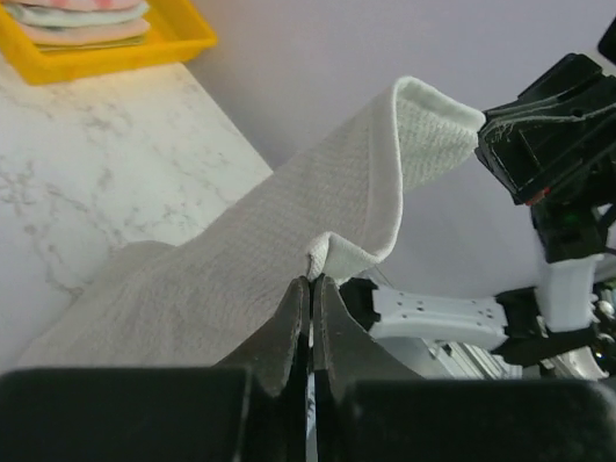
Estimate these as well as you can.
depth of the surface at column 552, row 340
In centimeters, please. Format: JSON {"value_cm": 60.0}
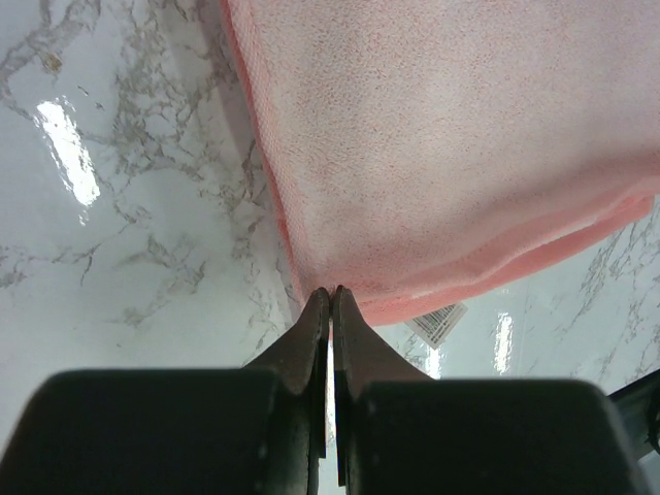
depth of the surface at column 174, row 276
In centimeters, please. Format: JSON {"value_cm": 15.7}
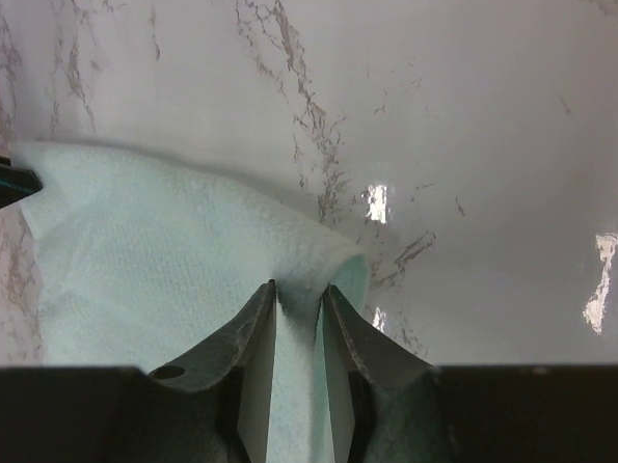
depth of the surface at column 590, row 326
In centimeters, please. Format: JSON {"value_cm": 12.5}
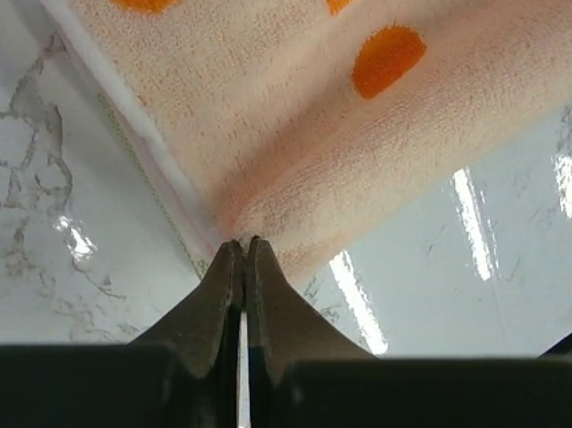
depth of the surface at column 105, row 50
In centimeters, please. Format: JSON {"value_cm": 11.7}
